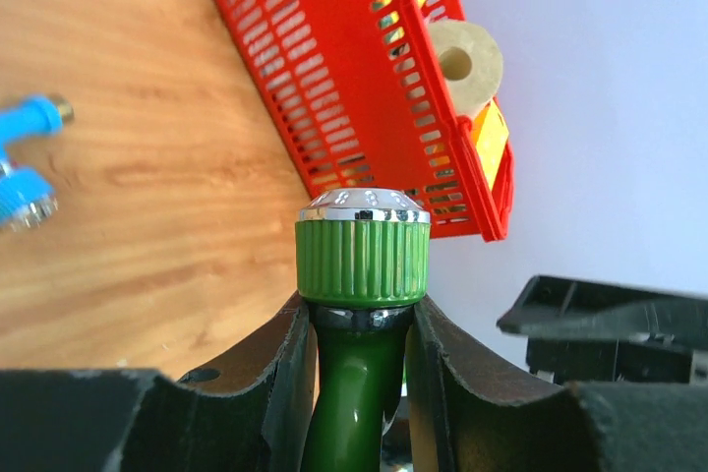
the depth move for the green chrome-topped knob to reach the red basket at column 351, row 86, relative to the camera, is farther
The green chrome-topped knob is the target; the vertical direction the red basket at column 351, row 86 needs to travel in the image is down.
